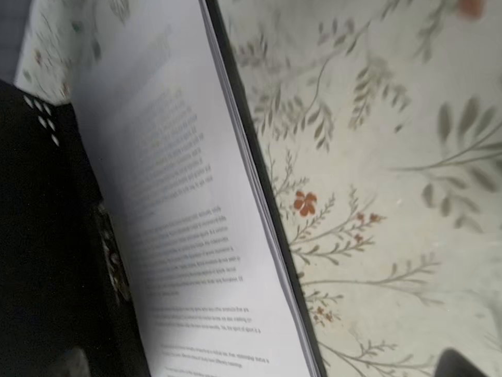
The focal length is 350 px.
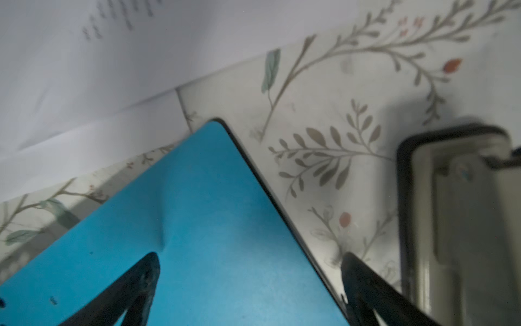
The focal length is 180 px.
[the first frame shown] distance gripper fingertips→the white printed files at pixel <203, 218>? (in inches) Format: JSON {"answer_in": 6.4}
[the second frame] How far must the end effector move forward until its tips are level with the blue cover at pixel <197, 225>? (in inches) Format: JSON {"answer_in": 0.5}
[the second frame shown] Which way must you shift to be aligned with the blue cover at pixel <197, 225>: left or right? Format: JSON {"answer": "left"}
